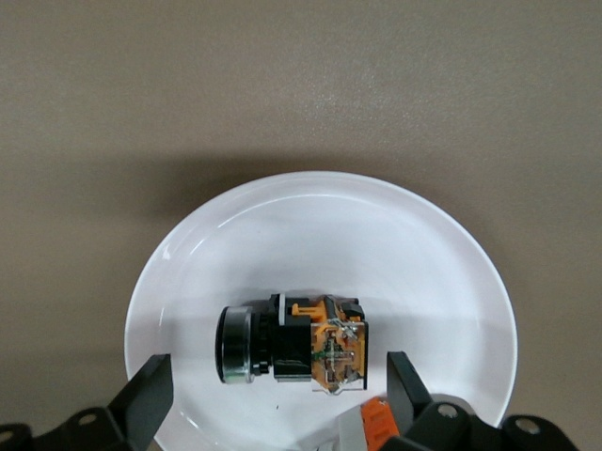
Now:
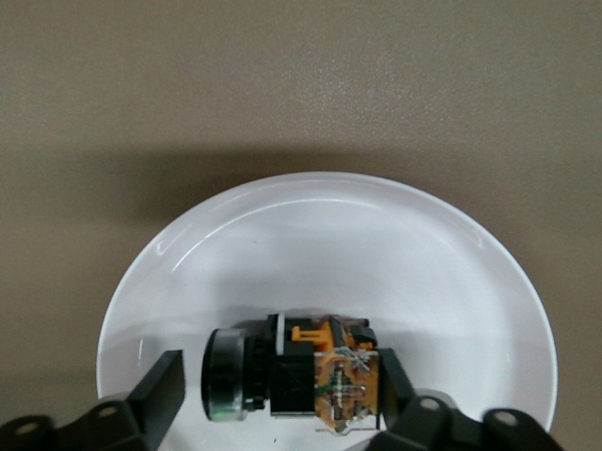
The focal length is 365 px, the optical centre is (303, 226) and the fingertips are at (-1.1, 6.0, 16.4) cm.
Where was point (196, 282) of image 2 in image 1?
[208, 267]
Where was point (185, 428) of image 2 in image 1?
[200, 396]
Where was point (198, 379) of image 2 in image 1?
[212, 349]
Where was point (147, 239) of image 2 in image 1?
[164, 231]
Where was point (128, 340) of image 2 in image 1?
[151, 319]
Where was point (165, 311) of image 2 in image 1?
[182, 293]
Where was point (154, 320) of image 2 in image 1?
[173, 301]
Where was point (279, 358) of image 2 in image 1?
[281, 329]
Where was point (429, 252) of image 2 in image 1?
[409, 240]
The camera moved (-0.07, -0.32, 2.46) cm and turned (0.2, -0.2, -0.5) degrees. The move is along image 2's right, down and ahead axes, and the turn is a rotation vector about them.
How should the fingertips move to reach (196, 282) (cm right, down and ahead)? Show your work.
Same point in image 1: (208, 267)
Lens distortion: small
Corrected for the turn = (208, 267) rotated by (-0.2, 0.2, 0.5) degrees = (209, 267)
Shift in y = 267 - 282 = -15 px
Pixels from centre = 267 - 226 = 41 px
Depth = (focal length * move down - pixels from centre * move ahead) / shift = (365 * (-0.32) - 41 * 2.46) / (-15) = (-116.8 - 100.86) / (-15) = -217.66 / (-15) = 14.5 cm
Right of the camera = (x - centre x) * depth / focal length = (196 - 303) * 14.5 / 365 = -4.3 cm
Down from the camera = (y - centre y) * depth / focal length = (282 - 226) * 14.5 / 365 = 2.2 cm
Offset = (right, down, depth) - fingertips = (-4.3, 2.2, 14.5) - (-1.1, 6.0, 16.4) = (-3.2, -3.8, -1.9) cm
If I closed now, would that point be between the fingertips? no
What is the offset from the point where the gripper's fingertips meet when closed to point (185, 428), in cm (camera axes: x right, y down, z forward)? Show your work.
Same point in image 1: (200, 396)
Lens distortion: small
Corrected for the turn = (200, 396) rotated by (-0.2, 0.2, 0.5) degrees = (200, 396)
Shift in y = 396 - 428 = -32 px
Pixels from centre = 396 - 226 = 170 px
Depth = (focal length * move down - pixels from centre * move ahead) / shift = (365 * (-0.32) - 170 * 2.46) / (-32) = (-116.8 - 418.2) / (-32) = -535 / (-32) = 16.7 cm
Right of the camera ≈ -5.4 cm
Down from the camera ≈ 9.4 cm
Offset = (right, down, depth) - fingertips = (-5.4, 9.4, 16.7) - (-1.1, 6.0, 16.4) = (-4.3, 3.4, 0.3) cm
If I closed now, would that point be between the fingertips? no
